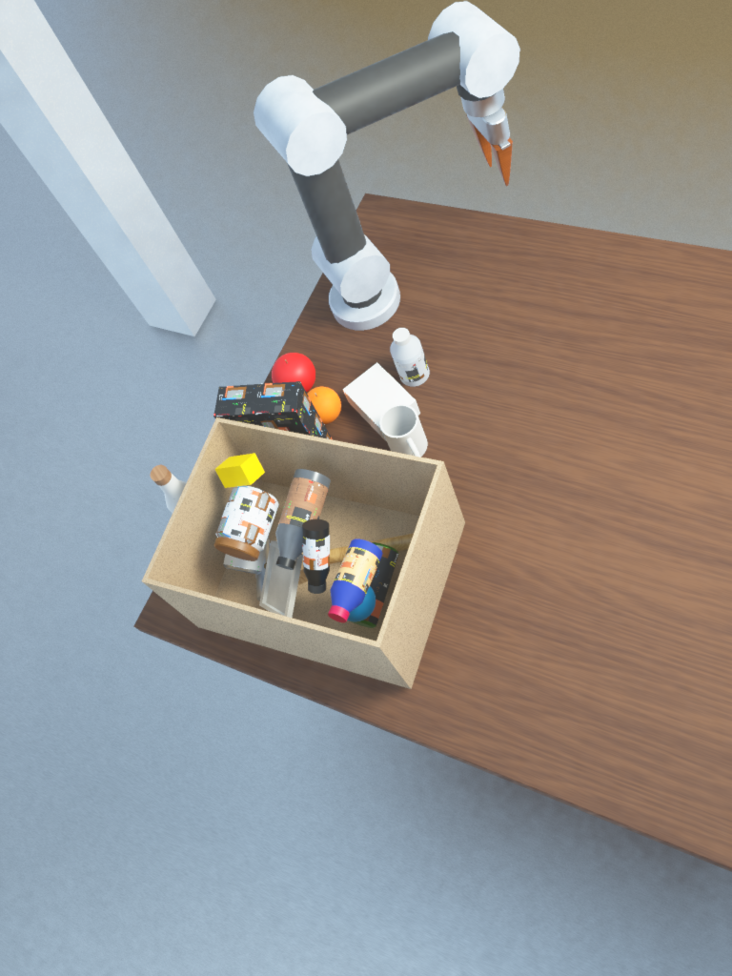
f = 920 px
Judging by the image, how wide do you think the jar is?
Answer:
0.08 metres
Measure longest side of the jar.
Answer:
0.11 metres
Tell me the distance between the jar seen at (246, 522) and the tray seen at (279, 584).
Answer:
0.14 metres
Taking depth into account, what's the distance between the block seen at (239, 470) and the bottle seen at (299, 512)?
Answer:
0.12 metres
